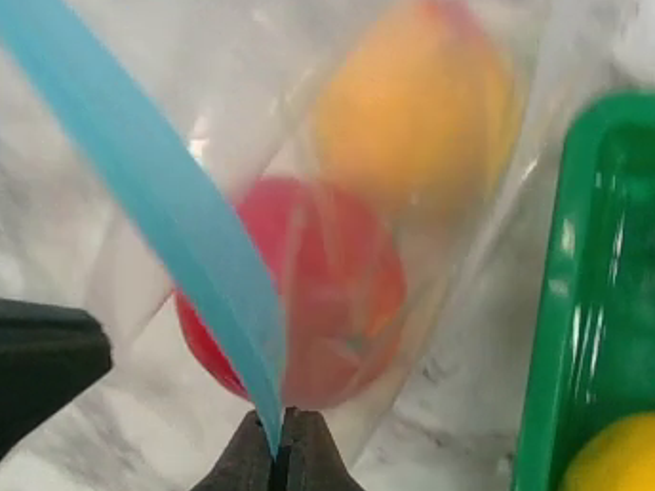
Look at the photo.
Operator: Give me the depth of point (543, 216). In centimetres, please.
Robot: ~31.1 centimetres.
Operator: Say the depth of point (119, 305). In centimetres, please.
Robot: ~37.3 centimetres.
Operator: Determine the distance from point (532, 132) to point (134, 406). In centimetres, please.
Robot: ~22.6 centimetres.
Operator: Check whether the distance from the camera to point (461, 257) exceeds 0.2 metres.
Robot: Yes.
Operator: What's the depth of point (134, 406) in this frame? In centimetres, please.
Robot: ~36.5 centimetres.
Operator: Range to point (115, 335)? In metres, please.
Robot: ~0.372 metres.
